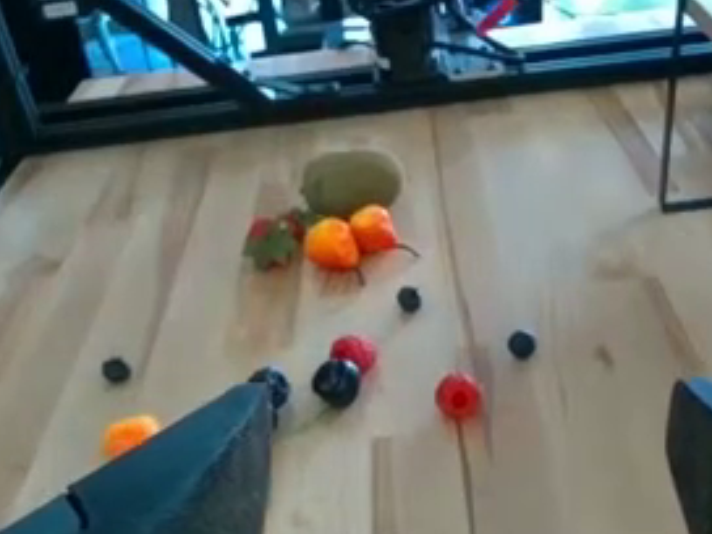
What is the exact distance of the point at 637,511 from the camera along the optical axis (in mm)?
360

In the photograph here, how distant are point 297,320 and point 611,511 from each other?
0.23m

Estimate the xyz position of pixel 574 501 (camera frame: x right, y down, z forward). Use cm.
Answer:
(9.8, 10.4, 37.0)

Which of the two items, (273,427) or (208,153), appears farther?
(208,153)

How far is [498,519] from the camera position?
1.207 feet

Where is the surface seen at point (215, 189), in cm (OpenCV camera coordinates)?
(-10.9, -6.1, 68.2)

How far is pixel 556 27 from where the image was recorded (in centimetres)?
84.9

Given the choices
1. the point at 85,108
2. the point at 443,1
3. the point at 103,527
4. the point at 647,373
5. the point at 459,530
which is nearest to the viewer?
the point at 103,527

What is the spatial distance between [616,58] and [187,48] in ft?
1.25

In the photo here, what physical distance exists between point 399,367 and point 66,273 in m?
0.27

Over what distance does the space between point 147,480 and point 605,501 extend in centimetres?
32.8

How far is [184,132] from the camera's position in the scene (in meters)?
0.79

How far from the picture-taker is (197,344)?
0.51m

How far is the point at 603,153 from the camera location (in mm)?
645

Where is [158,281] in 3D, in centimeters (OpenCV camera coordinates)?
(-13.1, 1.0, 57.9)

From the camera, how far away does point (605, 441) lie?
0.40m

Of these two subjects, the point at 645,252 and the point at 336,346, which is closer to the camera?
the point at 336,346

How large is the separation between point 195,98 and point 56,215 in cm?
19.3

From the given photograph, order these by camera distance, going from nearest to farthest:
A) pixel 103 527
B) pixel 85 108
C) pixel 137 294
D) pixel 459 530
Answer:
pixel 103 527
pixel 459 530
pixel 137 294
pixel 85 108

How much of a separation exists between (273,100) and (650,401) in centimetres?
47.1

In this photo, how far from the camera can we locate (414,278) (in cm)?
53.6

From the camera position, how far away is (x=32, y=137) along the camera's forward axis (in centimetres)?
79.2
